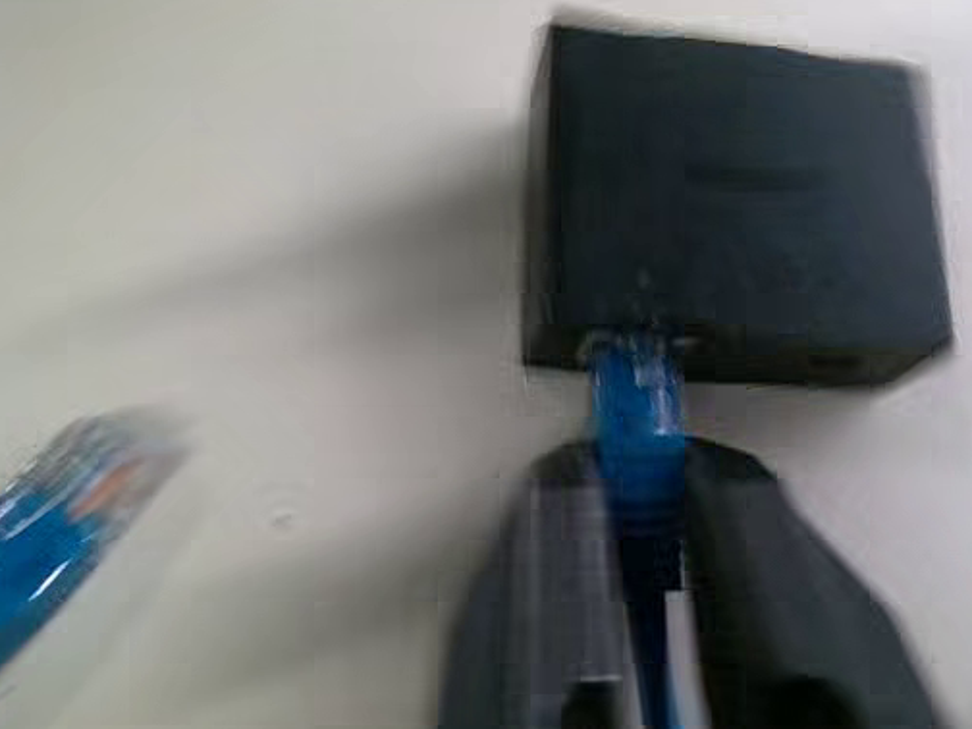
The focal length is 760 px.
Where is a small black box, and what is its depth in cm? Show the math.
Position in the image: (735, 199)
Edges: (726, 383), (759, 45)
Size in pixels = sqrt((759 - 726)^2 + (383 - 45)^2) = 340 px
True size: about 4.5 cm
Distance = focal length * true size / size in pixels = 760 * 4.5 / 340 = 10.1 cm
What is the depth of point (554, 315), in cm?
9.3
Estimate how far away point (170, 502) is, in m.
0.100
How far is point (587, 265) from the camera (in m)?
0.091
